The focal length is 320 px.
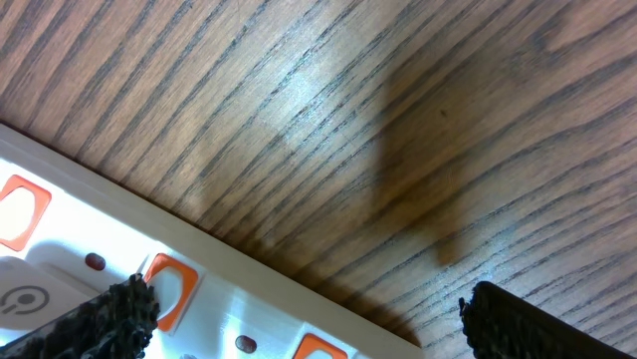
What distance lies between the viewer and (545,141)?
96 millimetres

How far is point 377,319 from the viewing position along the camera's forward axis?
0.12 metres

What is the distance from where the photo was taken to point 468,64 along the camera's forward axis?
0.306 feet

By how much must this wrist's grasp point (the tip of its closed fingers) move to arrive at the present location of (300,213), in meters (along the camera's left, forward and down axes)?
(0.005, 0.018, -0.022)

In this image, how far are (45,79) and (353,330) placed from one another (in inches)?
5.48

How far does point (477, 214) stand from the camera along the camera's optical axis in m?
0.10

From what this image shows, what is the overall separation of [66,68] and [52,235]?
58mm

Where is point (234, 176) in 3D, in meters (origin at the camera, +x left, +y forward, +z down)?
(0.028, 0.113, -0.001)

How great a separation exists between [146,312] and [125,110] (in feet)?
0.22

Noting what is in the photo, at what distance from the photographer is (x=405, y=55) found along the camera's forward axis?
0.10m

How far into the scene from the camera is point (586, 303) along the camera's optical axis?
0.11 meters

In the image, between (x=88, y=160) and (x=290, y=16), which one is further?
(x=88, y=160)

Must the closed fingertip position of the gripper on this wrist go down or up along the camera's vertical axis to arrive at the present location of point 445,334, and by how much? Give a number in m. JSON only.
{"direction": "down", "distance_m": 0.022}

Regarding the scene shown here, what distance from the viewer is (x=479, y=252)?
10.8 centimetres

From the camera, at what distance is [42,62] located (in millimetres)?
113

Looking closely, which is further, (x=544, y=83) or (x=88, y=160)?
(x=88, y=160)

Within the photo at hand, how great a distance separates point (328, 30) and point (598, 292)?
0.12 meters

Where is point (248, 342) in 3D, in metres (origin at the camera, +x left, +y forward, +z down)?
(0.021, 0.101, 0.051)

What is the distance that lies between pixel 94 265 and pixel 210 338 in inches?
1.70

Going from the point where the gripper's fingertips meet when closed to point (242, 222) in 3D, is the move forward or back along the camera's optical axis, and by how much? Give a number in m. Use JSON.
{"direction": "forward", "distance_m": 0.022}

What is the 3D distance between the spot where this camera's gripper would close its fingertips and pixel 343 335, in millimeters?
20

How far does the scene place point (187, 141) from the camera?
11.2cm

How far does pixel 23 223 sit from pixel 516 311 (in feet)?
0.47

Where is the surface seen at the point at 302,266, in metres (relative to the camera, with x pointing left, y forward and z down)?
(0.005, 0.118, 0.032)
